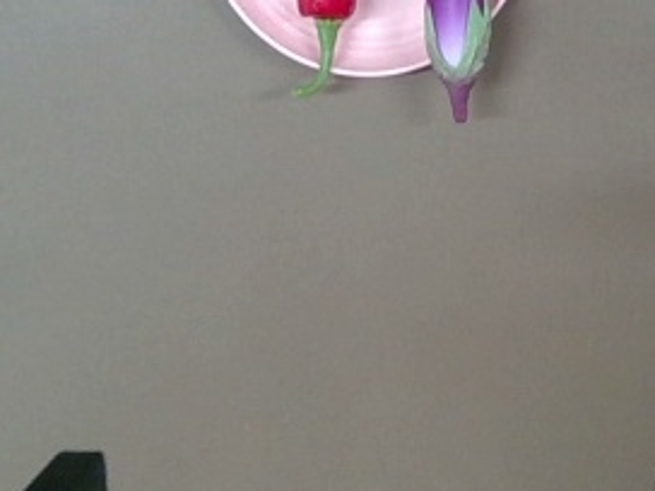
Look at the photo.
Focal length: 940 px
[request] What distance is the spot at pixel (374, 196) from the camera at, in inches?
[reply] About 24.0 inches.
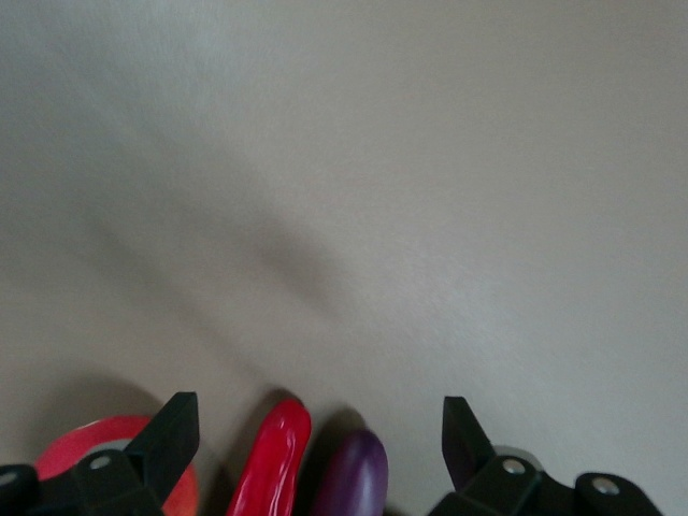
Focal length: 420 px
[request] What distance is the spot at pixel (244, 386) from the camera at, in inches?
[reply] About 9.2 inches.
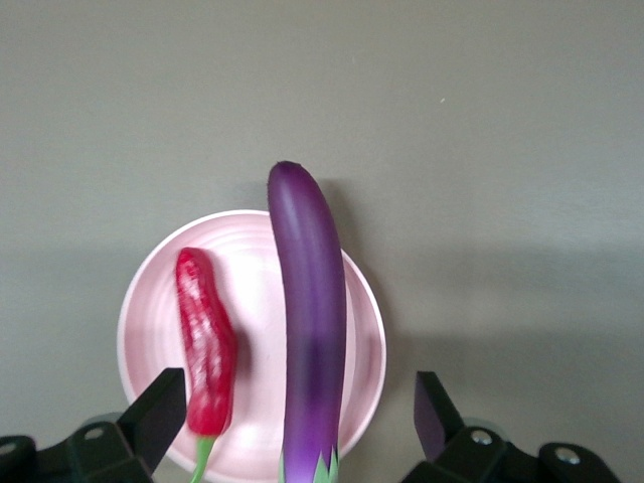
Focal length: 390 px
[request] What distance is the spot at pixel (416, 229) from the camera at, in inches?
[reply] About 11.1 inches.
